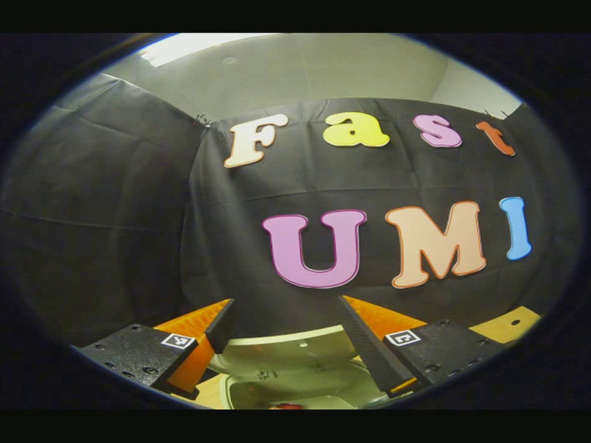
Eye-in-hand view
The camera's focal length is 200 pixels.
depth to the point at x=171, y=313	54.1 cm
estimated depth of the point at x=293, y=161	64.3 cm
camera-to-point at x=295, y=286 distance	59.5 cm
